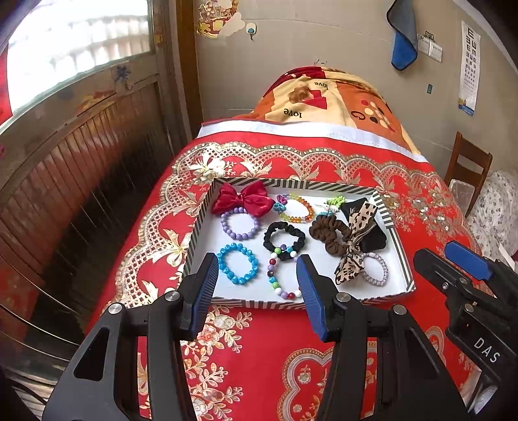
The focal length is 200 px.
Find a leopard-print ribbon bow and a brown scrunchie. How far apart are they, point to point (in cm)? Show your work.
Leopard-print ribbon bow: at (362, 221), depth: about 28.1 cm
Brown scrunchie: at (324, 227), depth: about 30.9 cm
Difference across the image: about 5.6 cm
Depth difference = 30.9 - 28.1 = 2.8 cm
Distance = sqrt(difference across the image^2 + depth difference^2) = sqrt(5.6^2 + 2.8^2) = 6.3 cm
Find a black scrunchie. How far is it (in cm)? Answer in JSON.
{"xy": [294, 231], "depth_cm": 31.8}
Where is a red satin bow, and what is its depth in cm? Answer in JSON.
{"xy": [252, 198], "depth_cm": 34.8}
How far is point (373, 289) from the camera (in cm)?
24.8
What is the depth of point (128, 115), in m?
0.397
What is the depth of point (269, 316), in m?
0.233
